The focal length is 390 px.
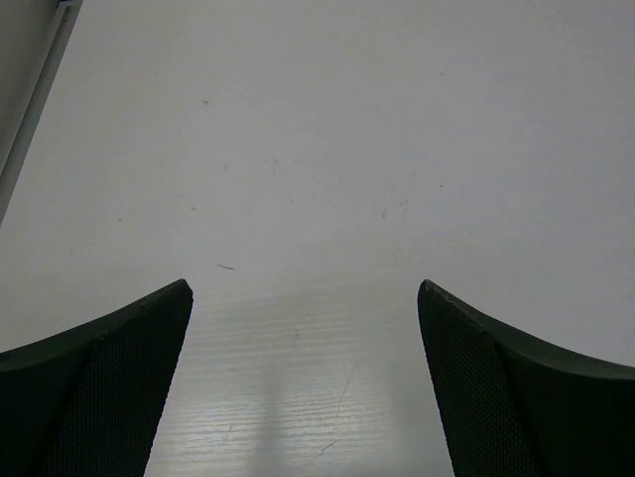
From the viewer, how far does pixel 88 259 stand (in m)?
0.264

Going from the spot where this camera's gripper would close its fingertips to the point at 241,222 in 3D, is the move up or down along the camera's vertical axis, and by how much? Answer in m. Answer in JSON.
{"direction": "up", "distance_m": 0.031}

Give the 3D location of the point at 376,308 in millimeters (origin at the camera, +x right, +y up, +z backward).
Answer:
(36, -40, -236)

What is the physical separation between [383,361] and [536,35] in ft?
1.094

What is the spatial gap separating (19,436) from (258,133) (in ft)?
0.903

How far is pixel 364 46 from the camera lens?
36.1 cm

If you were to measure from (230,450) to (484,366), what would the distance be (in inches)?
6.42

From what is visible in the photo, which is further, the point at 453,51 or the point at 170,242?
the point at 453,51

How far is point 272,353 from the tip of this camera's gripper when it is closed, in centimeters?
9.3

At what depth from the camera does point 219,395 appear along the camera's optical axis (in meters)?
0.216

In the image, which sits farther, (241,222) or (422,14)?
(422,14)

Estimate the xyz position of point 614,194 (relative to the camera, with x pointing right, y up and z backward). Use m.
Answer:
(0.204, 0.033, -0.265)

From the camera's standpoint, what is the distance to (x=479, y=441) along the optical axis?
91 millimetres

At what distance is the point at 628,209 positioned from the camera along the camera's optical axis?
258mm

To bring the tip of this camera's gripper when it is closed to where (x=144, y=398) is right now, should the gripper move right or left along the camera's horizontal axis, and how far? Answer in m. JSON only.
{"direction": "left", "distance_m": 0.043}

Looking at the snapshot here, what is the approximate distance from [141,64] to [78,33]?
0.322 feet

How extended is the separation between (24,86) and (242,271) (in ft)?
1.075

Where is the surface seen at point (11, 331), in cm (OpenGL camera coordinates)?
(-19.2, -5.6, -24.2)

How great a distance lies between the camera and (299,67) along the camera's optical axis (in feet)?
1.153

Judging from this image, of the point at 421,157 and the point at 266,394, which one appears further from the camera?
the point at 421,157

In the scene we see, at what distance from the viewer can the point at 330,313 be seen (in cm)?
23.6

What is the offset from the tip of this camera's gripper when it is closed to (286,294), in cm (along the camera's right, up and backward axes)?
(-1.3, -1.6, -9.4)

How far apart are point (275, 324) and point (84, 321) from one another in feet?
0.396

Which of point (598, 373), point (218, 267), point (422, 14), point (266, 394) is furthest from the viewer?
point (422, 14)

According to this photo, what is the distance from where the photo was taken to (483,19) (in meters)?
0.371

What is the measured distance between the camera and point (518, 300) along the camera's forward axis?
23.2 cm

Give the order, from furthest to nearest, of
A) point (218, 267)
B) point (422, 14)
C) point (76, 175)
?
point (422, 14), point (76, 175), point (218, 267)
